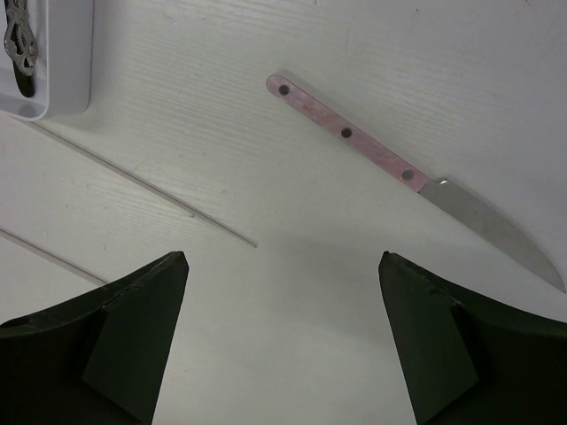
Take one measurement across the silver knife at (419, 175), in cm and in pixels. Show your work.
Actual span ≈ 22.3 cm
Edge pixels: (273, 75), (559, 271)
Apparent span = √((559 − 273)² + (271 − 75)²) = 347 px
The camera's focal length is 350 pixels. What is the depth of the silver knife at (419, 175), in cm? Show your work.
Depth = focal length × actual span / apparent span = 350 × 22.3 / 347 = 22.5 cm
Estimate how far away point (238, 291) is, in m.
0.272
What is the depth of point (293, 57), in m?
0.209
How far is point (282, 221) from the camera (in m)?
0.246
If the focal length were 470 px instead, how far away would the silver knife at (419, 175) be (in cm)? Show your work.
Depth = focal length × actual span / apparent span = 470 × 22.3 / 347 = 30.2 cm
